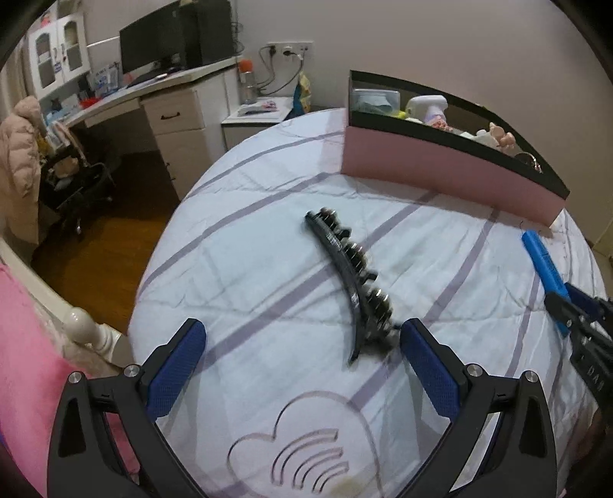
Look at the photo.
### Find any box and give the pixel.
(441, 169)

### Can you see the black studded hair clip?
yes

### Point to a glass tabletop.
not in this picture

### Taking depth into account, what's the distance between the spot at pixel (146, 221) and the spot at pixel (354, 166) (cm)? Roughly is fine. Don't use digits.
one hundred thirty-five centimetres

